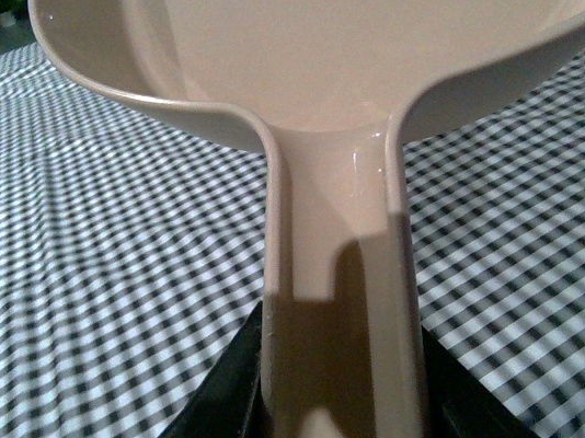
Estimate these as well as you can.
distance from camera to the beige dustpan at pixel (378, 42): 166 mm
the spot at (343, 183) observed depth: 102 mm
3D dist the spot at (516, 131) to the beige dustpan at pixel (378, 42): 418 mm
